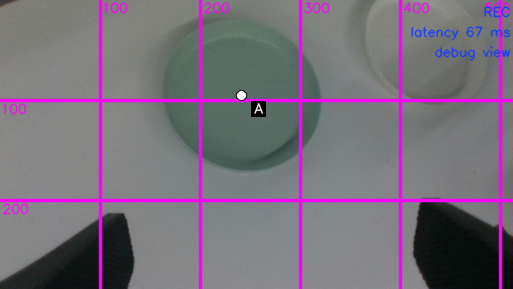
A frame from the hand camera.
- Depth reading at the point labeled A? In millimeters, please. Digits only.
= 444
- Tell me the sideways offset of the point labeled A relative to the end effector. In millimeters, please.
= left by 21
